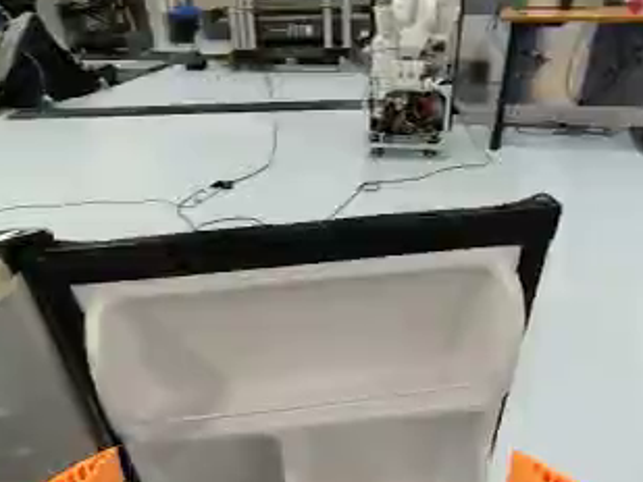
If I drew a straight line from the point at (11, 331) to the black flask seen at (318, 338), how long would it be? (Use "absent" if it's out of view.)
absent
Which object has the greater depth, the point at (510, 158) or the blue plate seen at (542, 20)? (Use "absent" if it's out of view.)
absent
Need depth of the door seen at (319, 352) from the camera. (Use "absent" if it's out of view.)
1.6 ft
